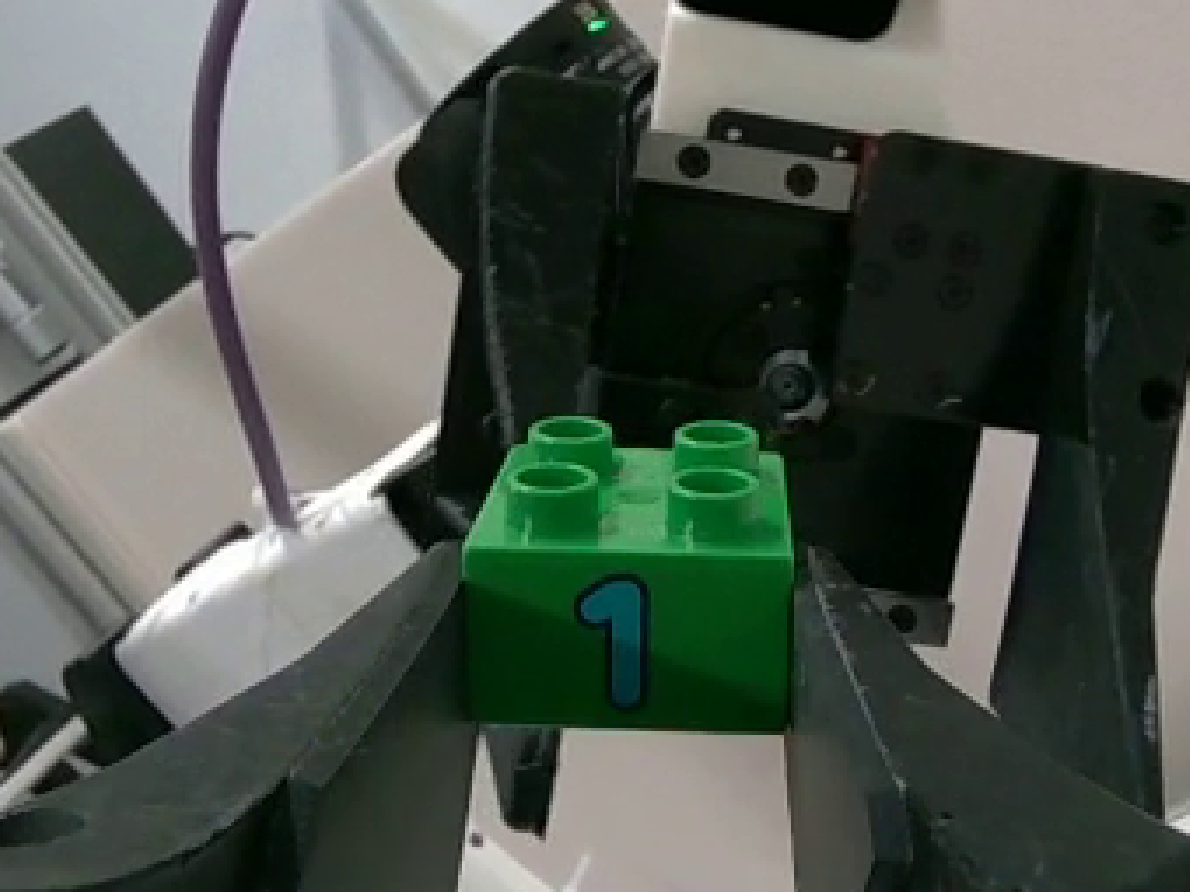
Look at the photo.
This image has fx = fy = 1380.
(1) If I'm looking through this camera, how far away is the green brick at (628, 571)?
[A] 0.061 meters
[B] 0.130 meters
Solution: [B] 0.130 meters
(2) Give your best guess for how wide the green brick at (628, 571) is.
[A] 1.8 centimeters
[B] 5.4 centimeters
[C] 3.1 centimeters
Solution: [C] 3.1 centimeters
